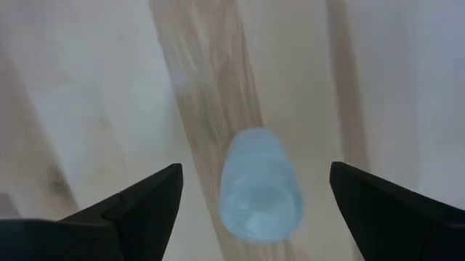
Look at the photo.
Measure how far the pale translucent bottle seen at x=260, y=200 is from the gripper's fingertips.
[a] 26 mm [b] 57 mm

a

